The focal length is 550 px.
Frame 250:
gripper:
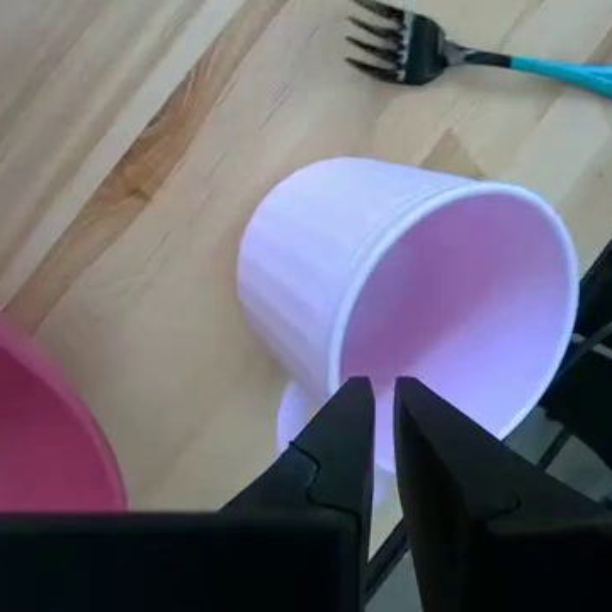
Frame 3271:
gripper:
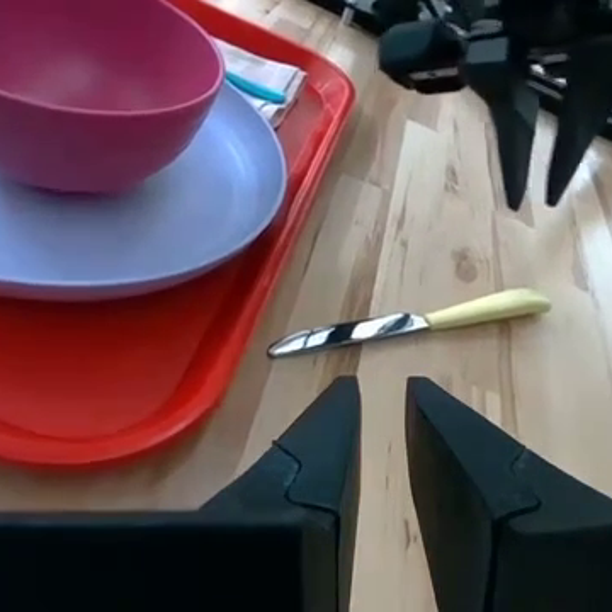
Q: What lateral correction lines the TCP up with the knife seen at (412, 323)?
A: 1.3 inches to the right
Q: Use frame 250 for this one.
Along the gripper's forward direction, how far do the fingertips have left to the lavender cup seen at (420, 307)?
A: 4.5 inches
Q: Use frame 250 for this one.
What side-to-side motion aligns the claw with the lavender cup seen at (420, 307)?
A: 0.9 inches to the right
